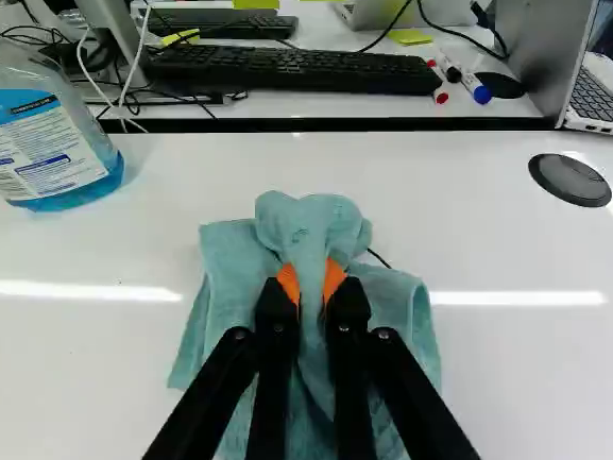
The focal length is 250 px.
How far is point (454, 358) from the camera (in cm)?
17.9
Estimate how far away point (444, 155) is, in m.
0.313
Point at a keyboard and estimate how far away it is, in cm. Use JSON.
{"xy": [210, 68], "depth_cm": 36.7}
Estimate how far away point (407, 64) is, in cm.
40.3
